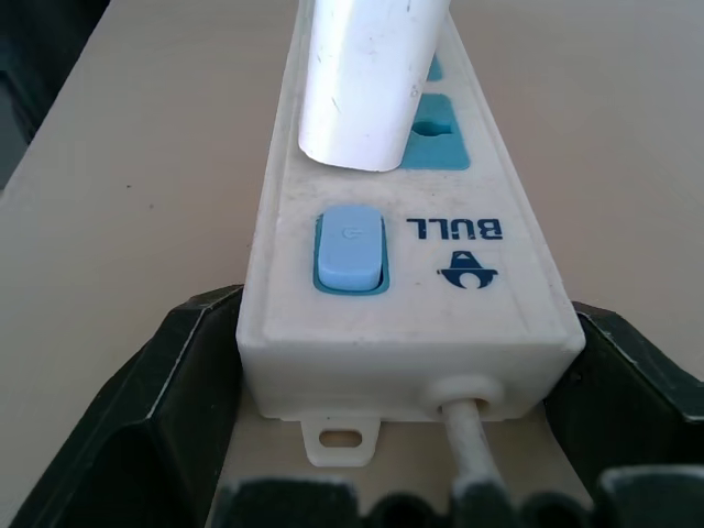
- What's the z-distance of pixel (607, 376) from the camera? Answer in a sentence.
- From where the picture was taken, pixel (607, 376) is about 6.8cm away.
- For the log: distance between pixel (481, 190) and pixel (299, 399)? Answer in a sentence.
- Taking depth into account, pixel (481, 190) and pixel (299, 399) are 5.6cm apart.
- Is pixel (491, 194) out past 4cm from the camera? Answer yes or no.
- yes
- Camera-to-pixel (375, 381) range? Answer in a sentence.
- Along the camera's viewing axis, pixel (375, 381) is 7.4cm out.
- How far does pixel (481, 190) lie from the point of view of this shot? Answer in a sentence.
- From the viewpoint of this photo, pixel (481, 190) is 9.1cm away.
- Find the distance between pixel (545, 252) and the camera. Answer in a sentence.
- From where the picture was taken, pixel (545, 252) is about 8.0cm away.
- Depth of pixel (338, 63) from the viewer? Answer in a sentence.
- Seen from the camera, pixel (338, 63) lies at a depth of 7.5cm.
